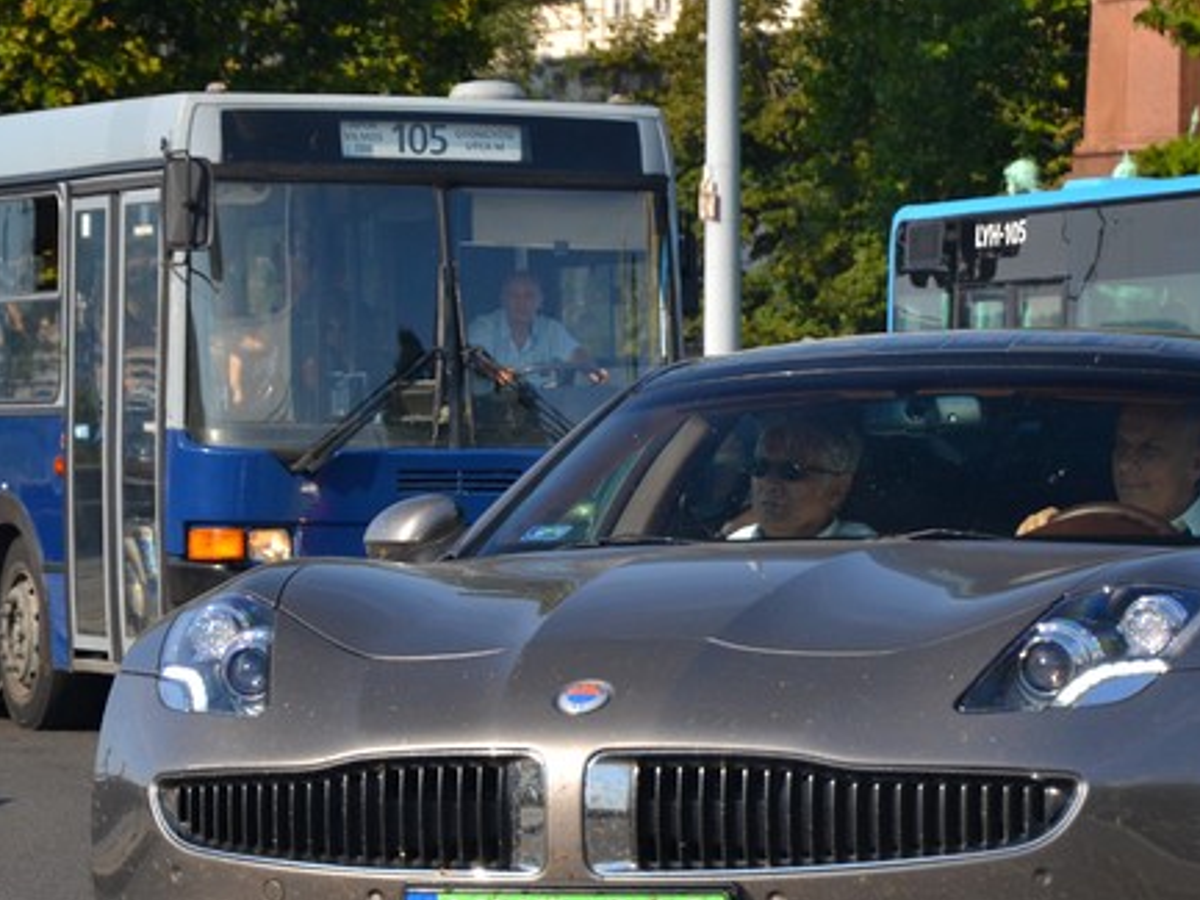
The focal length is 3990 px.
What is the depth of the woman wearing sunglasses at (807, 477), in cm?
780.1
